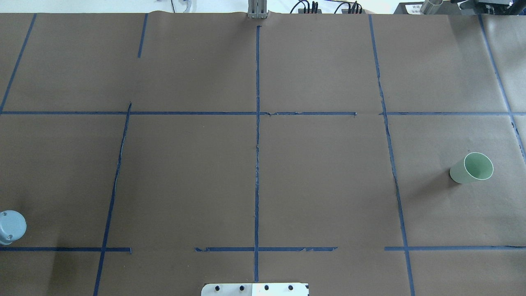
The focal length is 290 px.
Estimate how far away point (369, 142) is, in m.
0.864
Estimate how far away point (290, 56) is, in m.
0.976
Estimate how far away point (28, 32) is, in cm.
99.4
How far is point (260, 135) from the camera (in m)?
0.867
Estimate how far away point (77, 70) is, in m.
0.944
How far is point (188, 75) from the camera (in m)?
0.944
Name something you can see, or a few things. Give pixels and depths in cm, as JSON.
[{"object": "aluminium frame post", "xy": [257, 9], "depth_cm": 99.2}, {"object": "steel tumbler cup", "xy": [427, 8], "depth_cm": 107.8}, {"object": "green plastic cup", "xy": [476, 166], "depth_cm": 80.2}]
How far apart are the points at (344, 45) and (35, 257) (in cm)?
110.9
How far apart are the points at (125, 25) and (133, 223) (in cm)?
70.4
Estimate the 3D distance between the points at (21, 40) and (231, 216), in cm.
95.5
